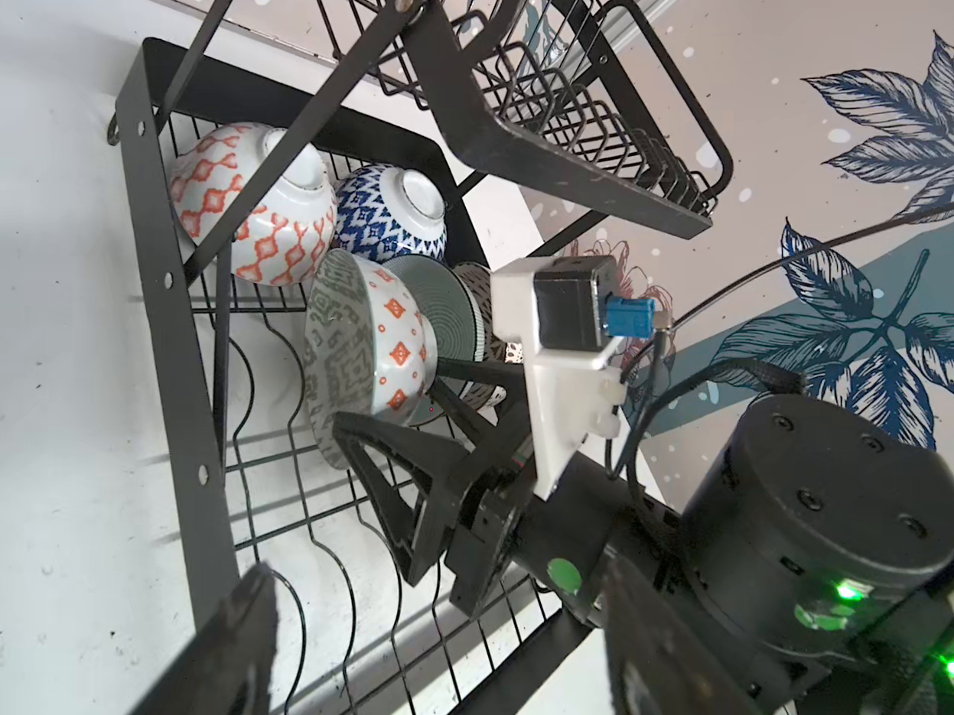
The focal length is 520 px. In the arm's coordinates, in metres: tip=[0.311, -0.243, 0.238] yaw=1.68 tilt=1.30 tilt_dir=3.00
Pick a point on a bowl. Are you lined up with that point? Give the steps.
Bowl: pixel (279, 246)
Spot straight below the gripper: (83, 694)
Gap right in the image ≈ 0.008 m
Gap up in the image ≈ 0.213 m
Image right, in the arm's axes = (cos(yaw), sin(yaw)) = (cos(1.68), sin(1.68)) = (-0.109, 0.994)
Image up, in the arm's axes = (-sin(yaw), cos(yaw)) = (-0.994, -0.109)
Move = gap right · image right + gap up · image up = 0.008 · (-0.109, 0.994) + 0.213 · (-0.994, -0.109) = (-0.213, -0.015) m
Target = tip + move = (0.311, -0.243) + (-0.213, -0.015) = (0.098, -0.258) m
Distance to move = √((-0.213)² + (-0.015)²) = 0.214 m
Lined up (within 0.02 m)? 0.214 ≥ 0.02, so no
